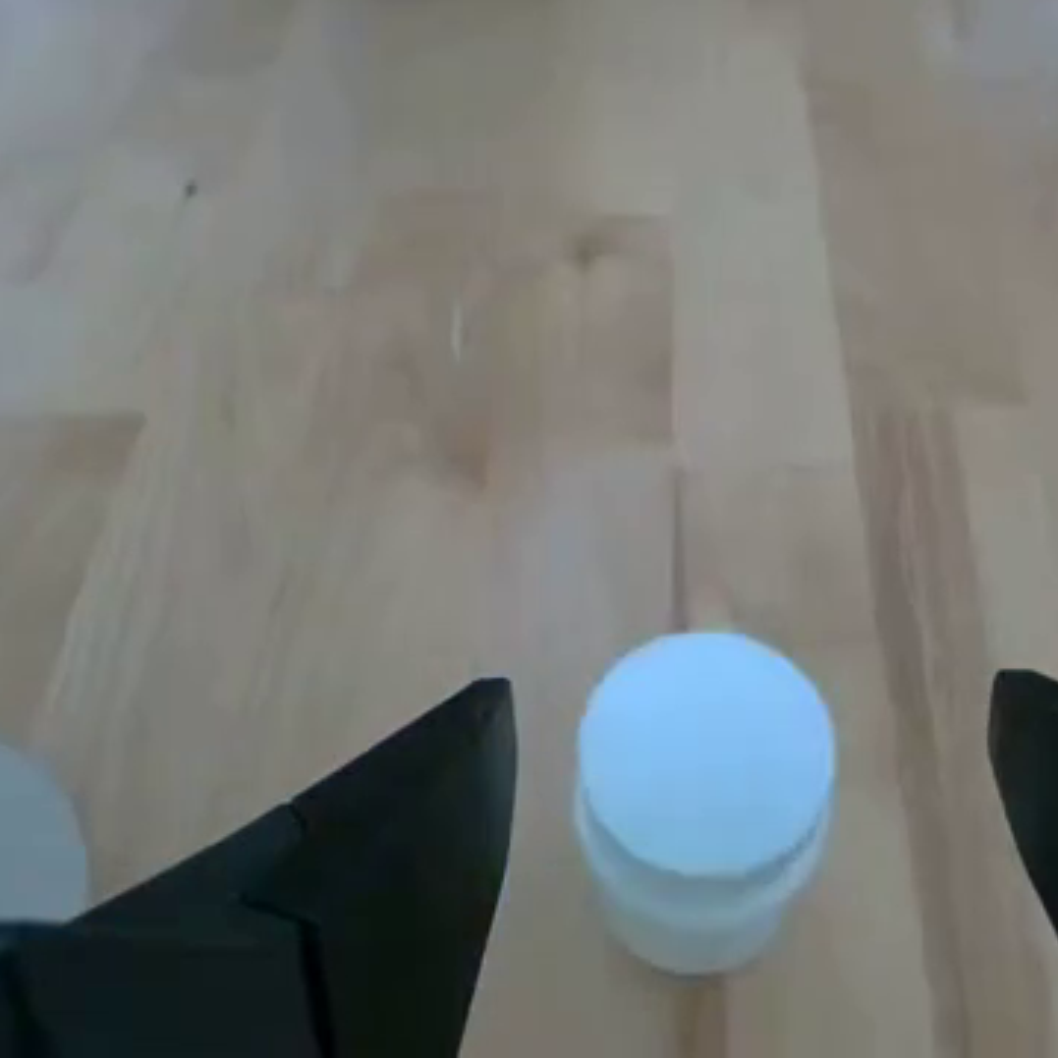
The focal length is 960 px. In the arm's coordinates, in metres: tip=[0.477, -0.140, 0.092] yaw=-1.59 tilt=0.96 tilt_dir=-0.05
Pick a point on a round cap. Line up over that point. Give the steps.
Round cap: pixel (705, 732)
Going straight down, the gripper lands at: (728, 774)
Gap right in the picture ~ -0.003 m
Gap up in the picture ~ 0.006 m
Picture right, in the arm's axes = (cos(yaw), sin(yaw)) = (cos(-1.59), sin(-1.59)) = (-0.019, -1.000)
Picture up, in the arm's axes = (-sin(yaw), cos(yaw)) = (1.000, -0.019)
Move = gap right * picture right + gap up * picture up = -0.003 * (-0.019, -1.000) + 0.006 * (1.000, -0.019) = (0.006, 0.003) m
New position = tip + move = (0.477, -0.140) + (0.006, 0.003) = (0.483, -0.137) m
Distance to move = sqrt(0.006**2 + 0.003**2) = 0.007 m
Lined up before moving (within 0.02 m)? 0.007 < 0.02, so yes
